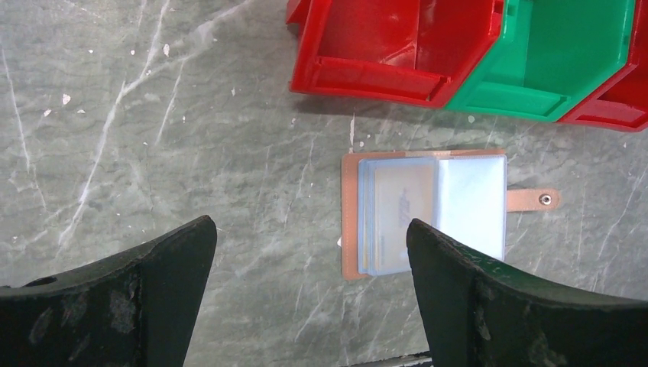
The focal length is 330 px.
### Which way is the green bin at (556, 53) from the gripper, left or right?
Right.

### Would the hand remain short of the green bin following a 12 cm forward move along its axis? Write 1 for yes and 0 for no.
1

